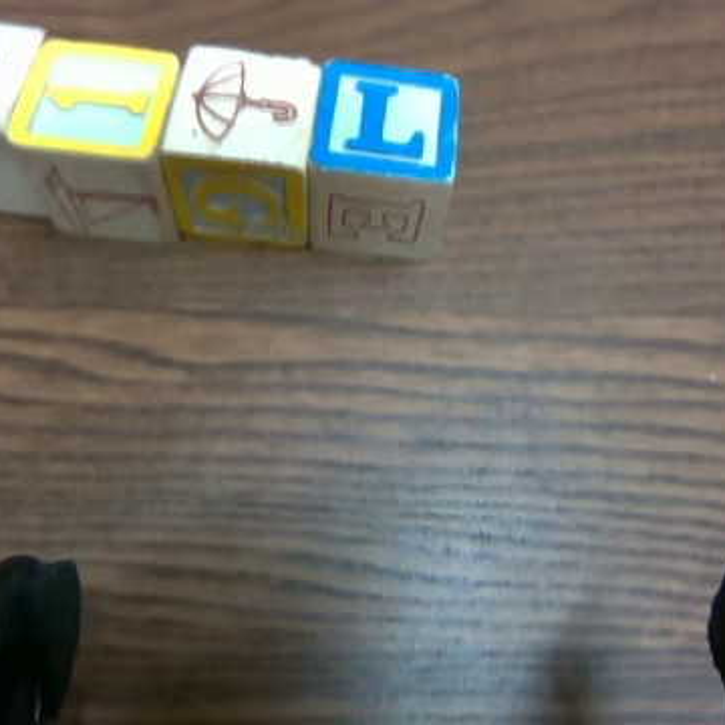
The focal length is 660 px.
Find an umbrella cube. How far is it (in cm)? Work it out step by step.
Pixel: (238, 127)
Edges: (231, 241), (245, 50)
Size in pixels = √((245 − 231)² + (241 − 50)²) = 192 px
Physical size ≈ 4.1 cm
Distance = focal length × physical size ÷ size in pixels = 660 × 4.1 ÷ 192 = 14.1 cm
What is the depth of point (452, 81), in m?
0.141
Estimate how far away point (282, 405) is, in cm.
14.1
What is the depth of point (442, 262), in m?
0.159
